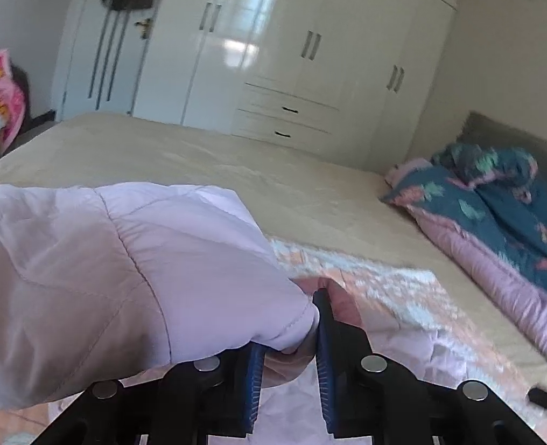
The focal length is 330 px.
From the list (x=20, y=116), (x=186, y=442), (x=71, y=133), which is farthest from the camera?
(x=20, y=116)

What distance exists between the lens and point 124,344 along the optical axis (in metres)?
0.068

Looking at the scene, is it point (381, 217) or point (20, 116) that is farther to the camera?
point (20, 116)

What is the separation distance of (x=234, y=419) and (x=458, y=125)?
279.5 cm

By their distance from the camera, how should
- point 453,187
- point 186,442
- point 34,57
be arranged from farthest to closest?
point 34,57, point 453,187, point 186,442

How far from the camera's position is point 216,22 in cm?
208.8

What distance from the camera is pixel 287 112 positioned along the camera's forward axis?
2.517 metres

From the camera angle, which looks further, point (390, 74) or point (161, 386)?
point (390, 74)

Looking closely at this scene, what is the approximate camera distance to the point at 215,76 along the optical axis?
2284 millimetres

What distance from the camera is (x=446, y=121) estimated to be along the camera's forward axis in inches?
95.07

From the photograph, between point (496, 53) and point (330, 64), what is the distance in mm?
1347

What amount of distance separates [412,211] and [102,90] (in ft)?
9.193

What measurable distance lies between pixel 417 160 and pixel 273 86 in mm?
1350

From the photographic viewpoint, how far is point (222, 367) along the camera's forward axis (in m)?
0.075

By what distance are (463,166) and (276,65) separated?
65.01 inches

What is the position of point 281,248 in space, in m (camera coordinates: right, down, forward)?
(0.016, 0.053, 0.686)

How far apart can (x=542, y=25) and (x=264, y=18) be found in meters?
2.066

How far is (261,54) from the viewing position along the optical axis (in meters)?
2.268

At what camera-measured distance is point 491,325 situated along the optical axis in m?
0.663

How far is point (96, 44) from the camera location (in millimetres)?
2386

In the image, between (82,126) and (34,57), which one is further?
(34,57)

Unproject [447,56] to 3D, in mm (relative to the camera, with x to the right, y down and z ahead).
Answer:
(1539, -1489, 2393)

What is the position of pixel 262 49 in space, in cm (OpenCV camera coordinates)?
(-9.4, -129.7, 225.0)
